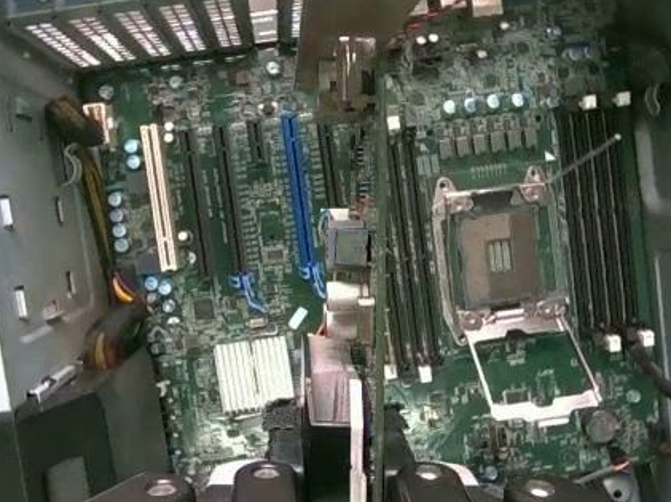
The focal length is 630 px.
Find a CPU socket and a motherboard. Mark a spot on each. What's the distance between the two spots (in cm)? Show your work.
CPU socket: at (496, 233), depth ≈ 38.1 cm
Motherboard: at (514, 187), depth ≈ 37.9 cm
Offset across the image ≈ 3.0 cm
Depth offset = 38.1 - 37.9 = 0.2 cm
Distance = √(offset across the image² + depth offset²) = √(3.0² + 0.2²) = 3.0 cm
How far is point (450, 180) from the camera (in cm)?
38.0
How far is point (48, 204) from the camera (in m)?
0.310
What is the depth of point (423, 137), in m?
0.379
